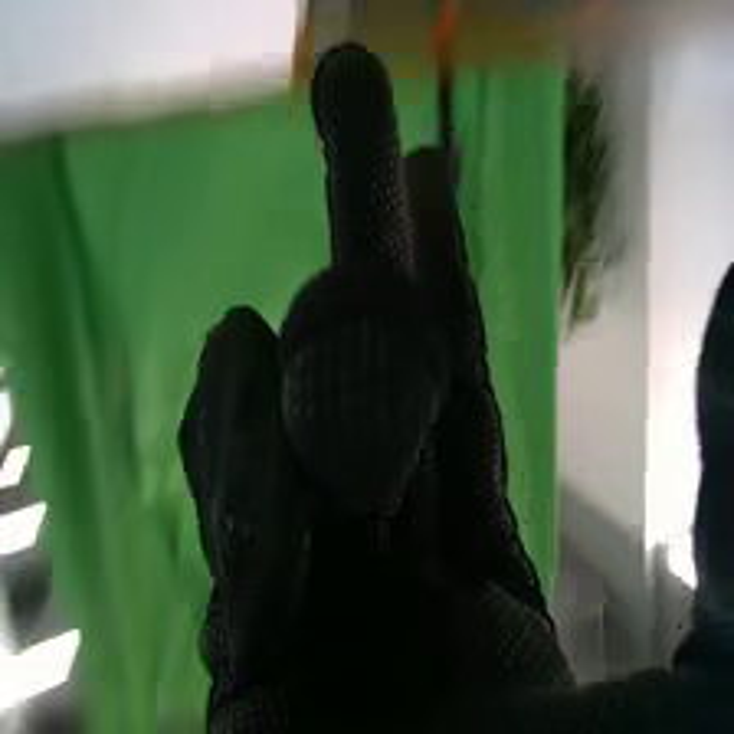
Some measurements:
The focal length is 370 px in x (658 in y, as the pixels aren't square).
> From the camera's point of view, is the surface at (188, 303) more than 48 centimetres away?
Yes.
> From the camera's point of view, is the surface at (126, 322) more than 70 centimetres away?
Yes.
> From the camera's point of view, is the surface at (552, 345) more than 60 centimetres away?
Yes.
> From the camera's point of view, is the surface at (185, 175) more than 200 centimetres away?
No.
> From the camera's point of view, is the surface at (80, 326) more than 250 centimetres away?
No.
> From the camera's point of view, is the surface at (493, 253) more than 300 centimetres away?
No.
